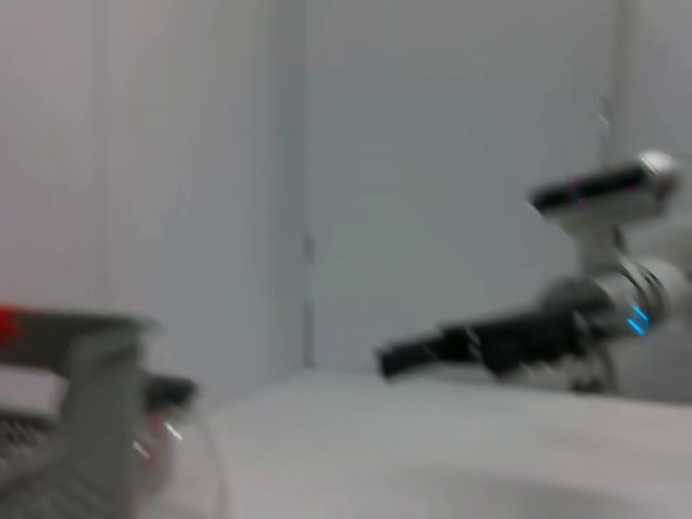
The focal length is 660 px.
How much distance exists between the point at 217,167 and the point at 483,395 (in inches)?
17.29

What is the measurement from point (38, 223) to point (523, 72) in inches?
24.35

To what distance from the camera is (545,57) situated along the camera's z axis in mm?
853

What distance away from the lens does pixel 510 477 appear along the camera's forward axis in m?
0.59

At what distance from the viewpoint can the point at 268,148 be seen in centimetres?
87.6

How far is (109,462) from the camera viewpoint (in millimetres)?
296

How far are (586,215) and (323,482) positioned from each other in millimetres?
318

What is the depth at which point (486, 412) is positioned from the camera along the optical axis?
776 millimetres

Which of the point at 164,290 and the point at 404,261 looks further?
the point at 404,261

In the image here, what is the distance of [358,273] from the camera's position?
967 mm

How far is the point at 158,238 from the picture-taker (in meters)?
0.69

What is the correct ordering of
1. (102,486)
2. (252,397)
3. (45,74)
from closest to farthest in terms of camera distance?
(102,486) → (45,74) → (252,397)

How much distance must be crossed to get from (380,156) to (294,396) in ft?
1.17

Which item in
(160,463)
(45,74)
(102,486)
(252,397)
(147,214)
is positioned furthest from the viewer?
(252,397)

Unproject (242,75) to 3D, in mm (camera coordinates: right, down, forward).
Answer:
(-119, -233, 816)

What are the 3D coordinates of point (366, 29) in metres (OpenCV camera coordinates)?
(0.038, -0.330, 0.935)

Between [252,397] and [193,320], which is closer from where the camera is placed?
[193,320]

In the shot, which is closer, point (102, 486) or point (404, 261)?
point (102, 486)

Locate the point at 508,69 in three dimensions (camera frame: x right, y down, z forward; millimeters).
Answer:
(222, -255, 870)

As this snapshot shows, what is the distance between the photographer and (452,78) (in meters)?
0.90

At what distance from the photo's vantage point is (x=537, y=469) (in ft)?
2.00

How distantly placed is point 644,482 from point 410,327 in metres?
0.41

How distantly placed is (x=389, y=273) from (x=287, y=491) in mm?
437
